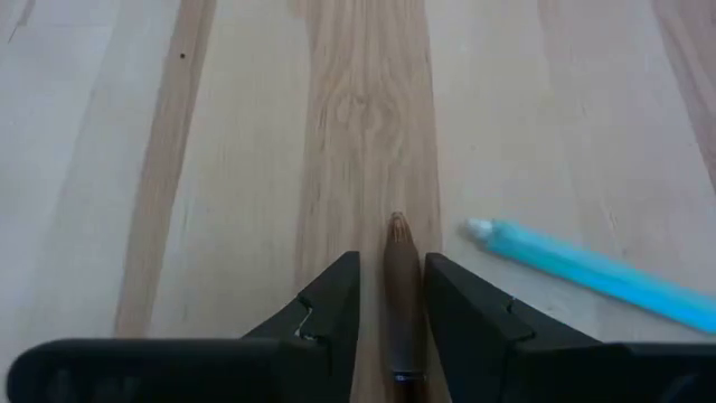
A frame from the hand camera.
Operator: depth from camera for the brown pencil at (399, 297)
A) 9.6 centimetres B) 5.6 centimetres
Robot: A)
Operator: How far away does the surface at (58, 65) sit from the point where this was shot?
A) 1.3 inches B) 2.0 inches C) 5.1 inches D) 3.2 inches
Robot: C)
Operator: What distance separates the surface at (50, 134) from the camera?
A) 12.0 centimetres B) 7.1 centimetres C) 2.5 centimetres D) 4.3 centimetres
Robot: A)
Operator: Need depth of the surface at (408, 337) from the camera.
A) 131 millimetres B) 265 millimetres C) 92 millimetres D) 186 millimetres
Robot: C)
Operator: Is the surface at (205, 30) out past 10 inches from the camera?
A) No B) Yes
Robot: A)
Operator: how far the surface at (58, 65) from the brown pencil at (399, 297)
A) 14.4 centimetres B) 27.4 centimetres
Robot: A)
